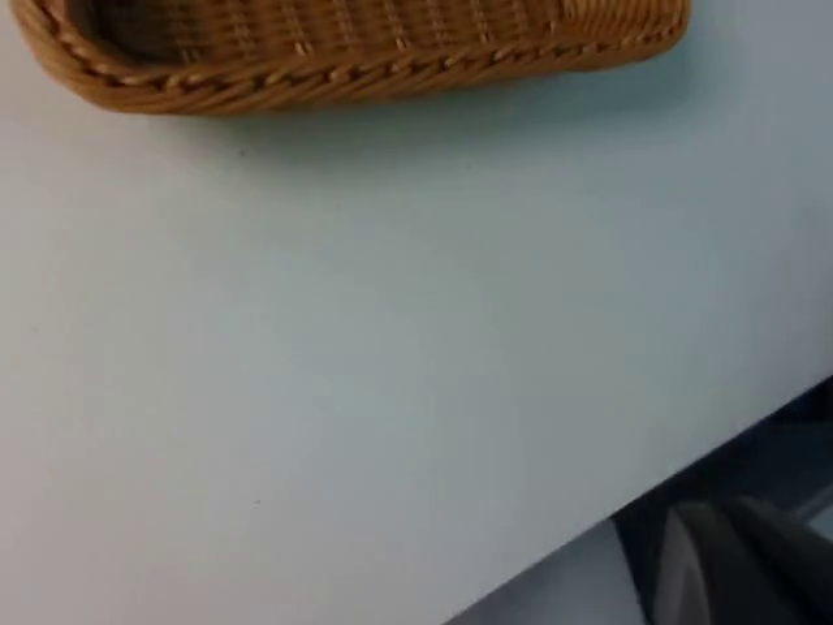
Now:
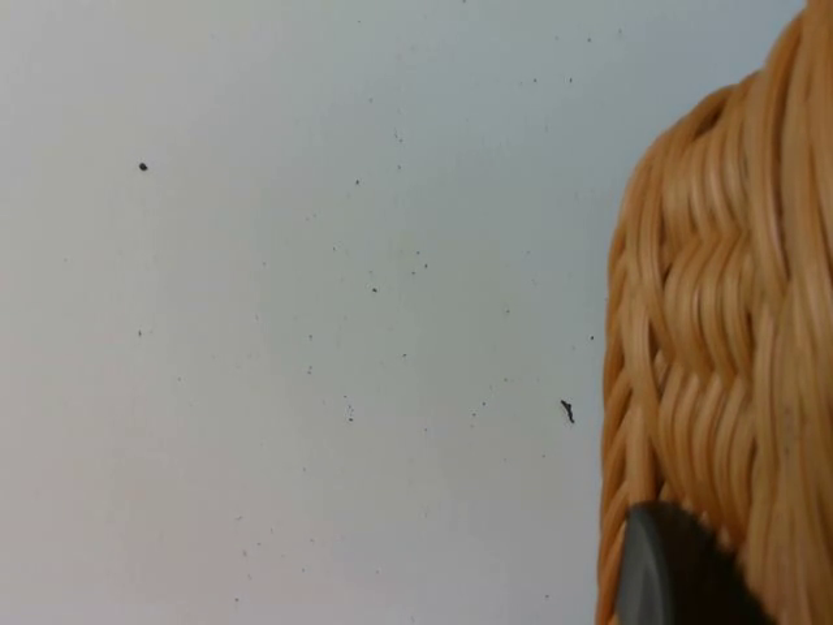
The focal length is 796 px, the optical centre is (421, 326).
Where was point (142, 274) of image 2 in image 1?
out of view
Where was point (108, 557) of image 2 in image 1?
out of view
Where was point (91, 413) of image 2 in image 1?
out of view
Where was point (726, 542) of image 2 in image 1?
on the gripper
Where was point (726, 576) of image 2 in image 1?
on the gripper
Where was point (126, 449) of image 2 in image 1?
out of view
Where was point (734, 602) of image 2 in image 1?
on the gripper
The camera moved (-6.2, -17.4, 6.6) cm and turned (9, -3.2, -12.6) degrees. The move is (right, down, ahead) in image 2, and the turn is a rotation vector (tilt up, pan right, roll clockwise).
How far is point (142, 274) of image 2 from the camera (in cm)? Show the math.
In image 1: out of view, so can't triangulate
Depth ≈ 25.0 cm
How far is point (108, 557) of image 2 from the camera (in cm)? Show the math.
In image 1: out of view, so can't triangulate
Depth ≈ 23.4 cm
